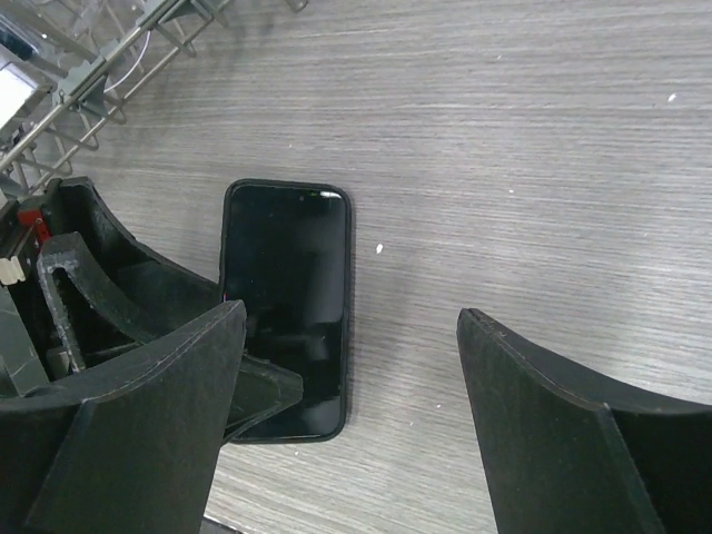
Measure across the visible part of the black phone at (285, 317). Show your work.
Real size ≈ 15.8 cm
Endpoints: (285, 183), (285, 441)
Size in pixels = 441 - 183 = 258 px
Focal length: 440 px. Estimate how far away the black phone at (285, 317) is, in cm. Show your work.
Depth = focal length · real size / size in pixels = 440 · 15.8 / 258 = 26.9 cm
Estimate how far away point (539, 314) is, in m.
0.230
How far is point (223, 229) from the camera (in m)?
0.287
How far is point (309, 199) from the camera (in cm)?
27.0
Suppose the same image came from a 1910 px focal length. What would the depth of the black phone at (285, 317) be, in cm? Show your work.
Depth = focal length · real size / size in pixels = 1910 · 15.8 / 258 = 117.0 cm
